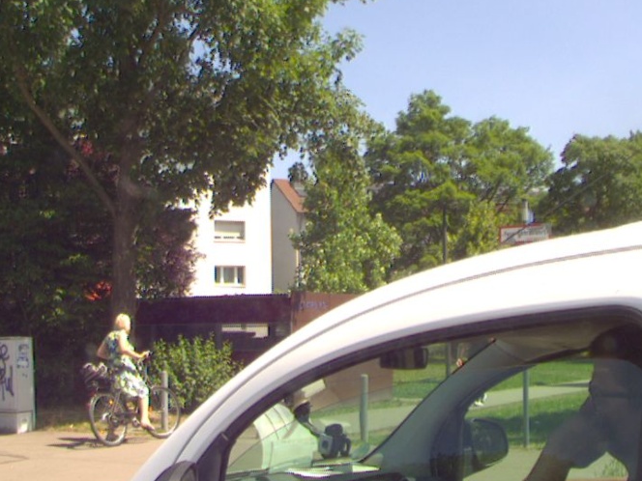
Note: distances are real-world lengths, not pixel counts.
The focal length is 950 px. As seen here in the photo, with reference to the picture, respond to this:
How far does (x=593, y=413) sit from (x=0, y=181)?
14777mm

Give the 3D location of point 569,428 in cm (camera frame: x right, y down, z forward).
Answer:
(46, 34, 180)

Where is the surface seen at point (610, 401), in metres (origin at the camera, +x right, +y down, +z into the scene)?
(0.55, 0.30, 1.86)

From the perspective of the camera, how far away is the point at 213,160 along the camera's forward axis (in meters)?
15.4

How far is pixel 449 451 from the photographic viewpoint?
11.0 ft

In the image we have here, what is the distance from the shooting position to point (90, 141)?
15.7m

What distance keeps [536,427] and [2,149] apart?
1650cm

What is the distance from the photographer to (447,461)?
3.33 metres

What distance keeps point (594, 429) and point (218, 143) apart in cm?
1467

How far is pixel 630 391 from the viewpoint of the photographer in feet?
6.26

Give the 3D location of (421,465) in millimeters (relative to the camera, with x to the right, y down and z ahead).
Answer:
(347, 761, 3325)

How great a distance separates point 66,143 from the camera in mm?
15542

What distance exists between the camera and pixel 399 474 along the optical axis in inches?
134

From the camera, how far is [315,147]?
1909 cm

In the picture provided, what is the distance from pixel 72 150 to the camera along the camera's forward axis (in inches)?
615
